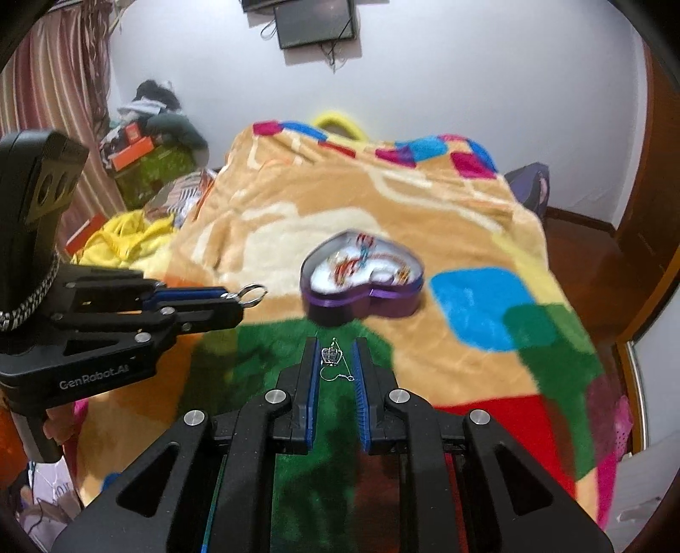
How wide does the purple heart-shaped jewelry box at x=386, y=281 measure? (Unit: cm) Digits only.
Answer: 10.0
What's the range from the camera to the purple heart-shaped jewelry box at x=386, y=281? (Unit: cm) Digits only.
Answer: 19.4
